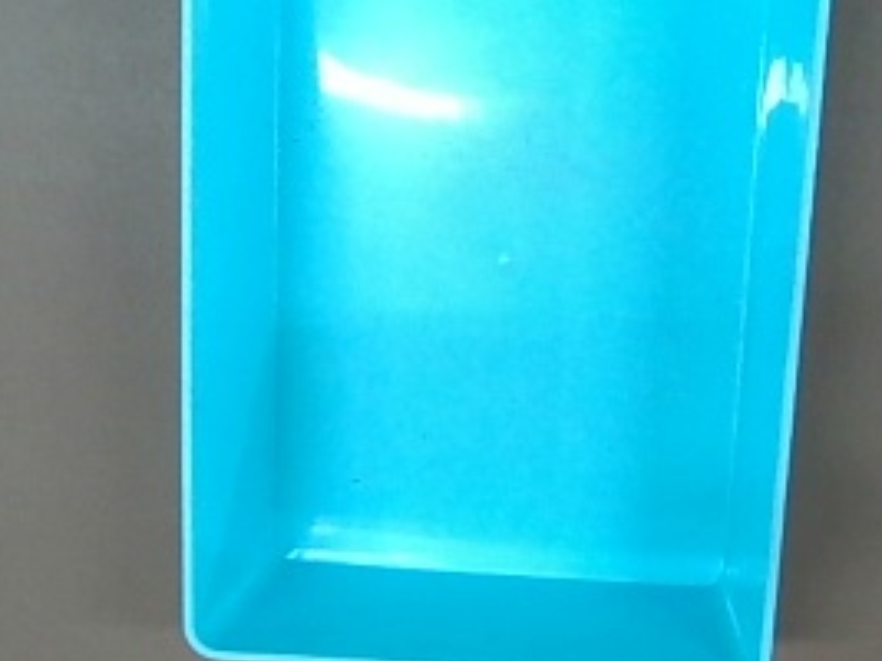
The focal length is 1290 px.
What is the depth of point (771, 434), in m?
0.529
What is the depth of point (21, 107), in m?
0.581
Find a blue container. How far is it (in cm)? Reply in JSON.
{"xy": [503, 94], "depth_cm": 57.8}
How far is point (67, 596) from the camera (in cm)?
62.8
